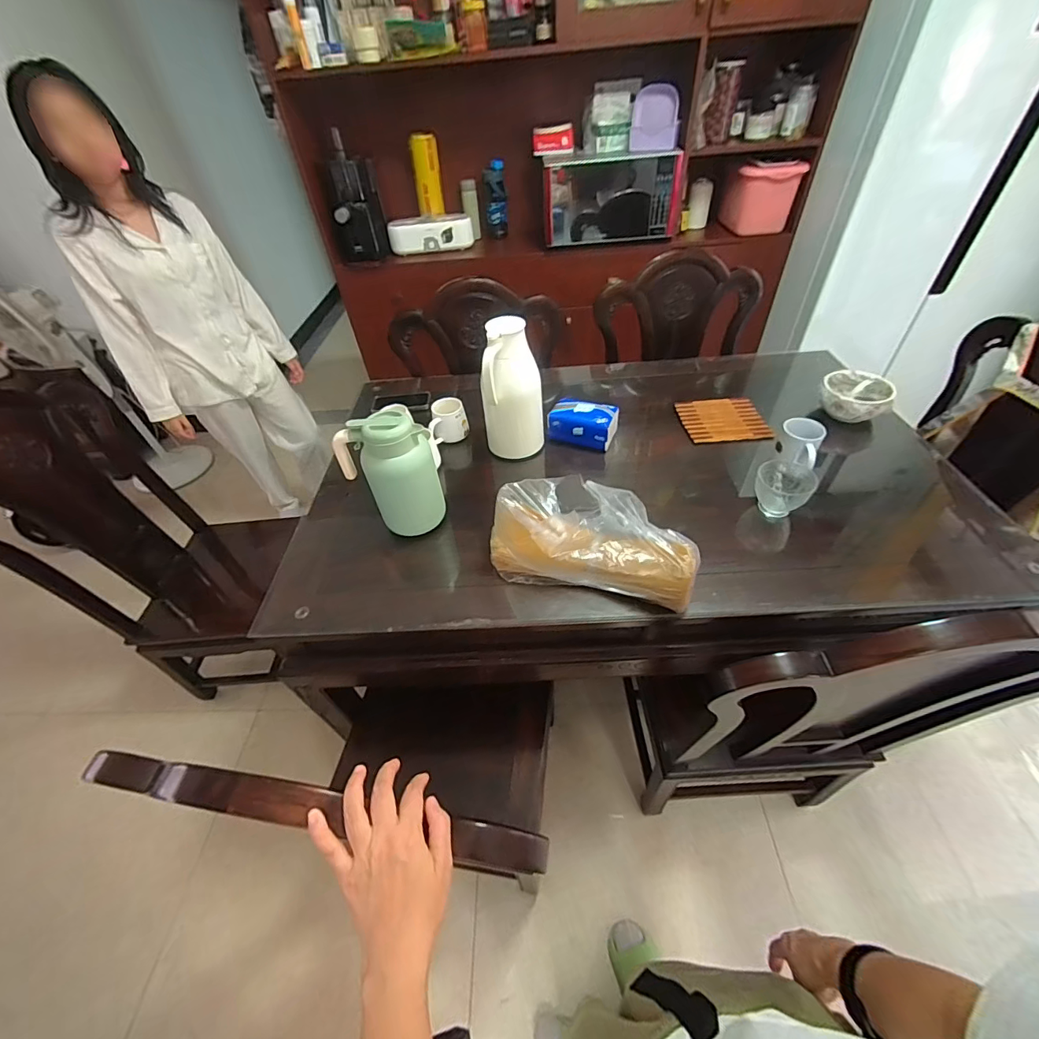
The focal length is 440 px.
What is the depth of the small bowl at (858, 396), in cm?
112.7
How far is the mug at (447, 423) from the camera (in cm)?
113.9
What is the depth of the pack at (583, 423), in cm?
112.3
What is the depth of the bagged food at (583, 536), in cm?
81.4
